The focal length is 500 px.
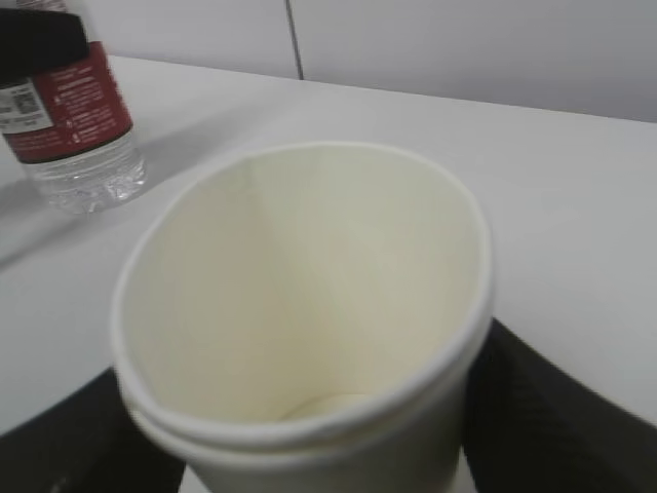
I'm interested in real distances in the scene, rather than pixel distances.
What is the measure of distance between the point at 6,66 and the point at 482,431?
0.253 metres

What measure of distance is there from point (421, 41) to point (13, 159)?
1.151ft

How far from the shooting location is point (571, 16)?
1.068ft

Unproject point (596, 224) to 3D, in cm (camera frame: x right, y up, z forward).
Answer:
(11.7, 0.1, 22.3)

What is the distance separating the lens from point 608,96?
1.104 feet

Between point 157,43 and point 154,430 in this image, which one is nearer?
point 154,430

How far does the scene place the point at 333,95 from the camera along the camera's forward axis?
1.414 feet

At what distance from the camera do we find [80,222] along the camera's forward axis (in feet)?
1.014

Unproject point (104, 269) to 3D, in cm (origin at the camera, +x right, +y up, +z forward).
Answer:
(-11.7, -2.2, 26.1)

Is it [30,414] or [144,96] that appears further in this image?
[144,96]

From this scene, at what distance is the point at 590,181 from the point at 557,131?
0.061 meters

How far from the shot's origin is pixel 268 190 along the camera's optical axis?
12.7cm

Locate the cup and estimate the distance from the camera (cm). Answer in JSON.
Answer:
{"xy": [309, 298], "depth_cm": 14.4}

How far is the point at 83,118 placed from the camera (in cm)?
27.9

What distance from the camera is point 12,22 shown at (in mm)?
233

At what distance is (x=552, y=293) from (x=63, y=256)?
0.247 meters

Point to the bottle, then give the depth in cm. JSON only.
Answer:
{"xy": [77, 114], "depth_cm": 27.6}

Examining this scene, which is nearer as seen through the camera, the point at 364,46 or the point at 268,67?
the point at 364,46

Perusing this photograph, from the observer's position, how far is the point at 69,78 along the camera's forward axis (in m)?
0.266
